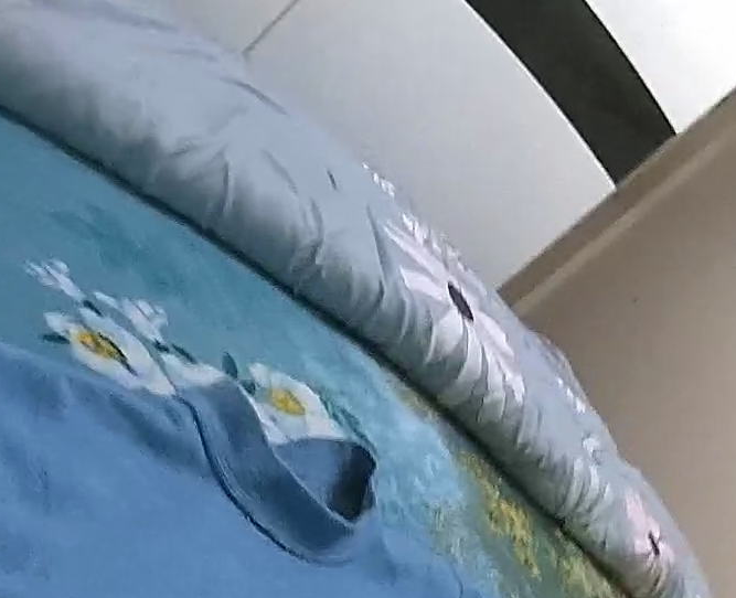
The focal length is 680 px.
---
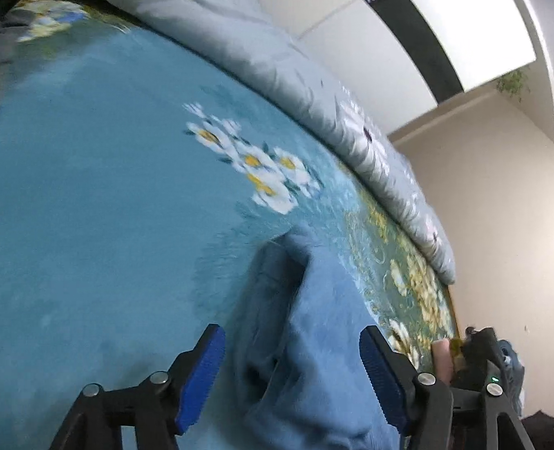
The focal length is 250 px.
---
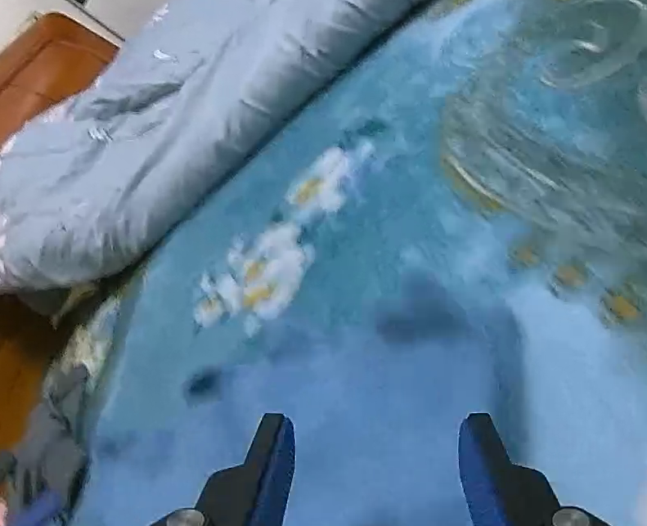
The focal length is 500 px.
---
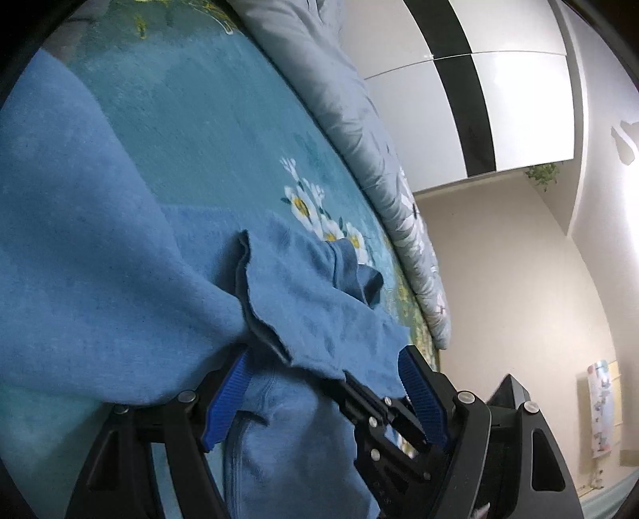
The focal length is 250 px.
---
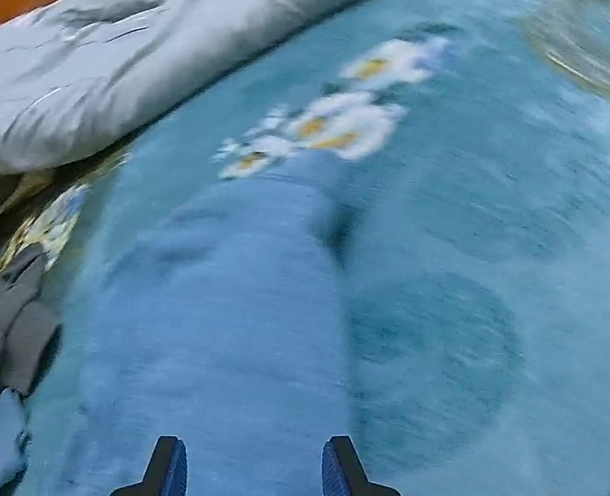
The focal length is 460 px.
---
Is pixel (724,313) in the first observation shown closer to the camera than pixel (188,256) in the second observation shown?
No.

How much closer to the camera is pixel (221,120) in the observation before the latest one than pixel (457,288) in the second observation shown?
1.63 m.

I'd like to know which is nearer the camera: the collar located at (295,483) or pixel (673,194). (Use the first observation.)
The collar located at (295,483).

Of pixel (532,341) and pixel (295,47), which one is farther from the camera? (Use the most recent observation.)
Pixel (295,47).

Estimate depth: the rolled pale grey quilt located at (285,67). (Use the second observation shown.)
~0.44 m.

